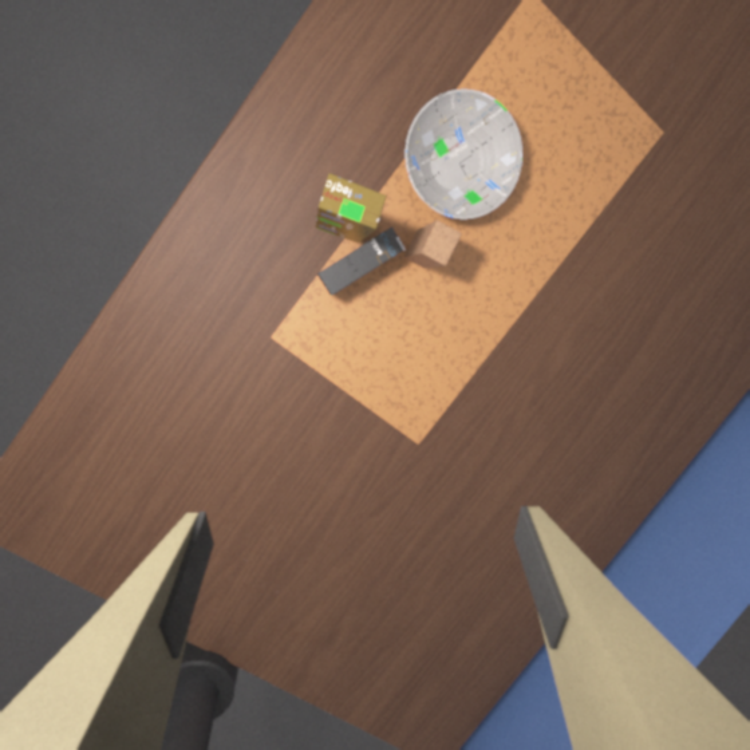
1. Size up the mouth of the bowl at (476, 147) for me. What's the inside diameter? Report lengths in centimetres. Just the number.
11.9
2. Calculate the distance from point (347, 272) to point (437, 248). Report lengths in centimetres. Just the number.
9.4
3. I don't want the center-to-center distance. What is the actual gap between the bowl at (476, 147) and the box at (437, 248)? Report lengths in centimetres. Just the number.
1.8
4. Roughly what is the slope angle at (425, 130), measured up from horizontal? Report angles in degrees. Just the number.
46
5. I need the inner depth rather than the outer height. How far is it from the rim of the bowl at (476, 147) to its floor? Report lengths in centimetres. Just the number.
3.3
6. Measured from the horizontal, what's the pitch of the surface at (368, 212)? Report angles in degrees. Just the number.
0
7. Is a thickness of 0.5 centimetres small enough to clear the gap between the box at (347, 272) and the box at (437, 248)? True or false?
True.
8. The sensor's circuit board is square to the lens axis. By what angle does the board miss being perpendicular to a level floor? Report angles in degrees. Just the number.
77
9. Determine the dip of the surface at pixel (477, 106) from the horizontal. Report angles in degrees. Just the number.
48
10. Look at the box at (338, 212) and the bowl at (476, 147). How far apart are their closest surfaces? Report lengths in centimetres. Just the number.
5.2
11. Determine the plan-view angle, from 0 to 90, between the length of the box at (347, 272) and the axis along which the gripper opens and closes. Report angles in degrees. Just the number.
31
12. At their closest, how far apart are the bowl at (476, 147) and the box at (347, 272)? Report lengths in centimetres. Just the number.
4.2
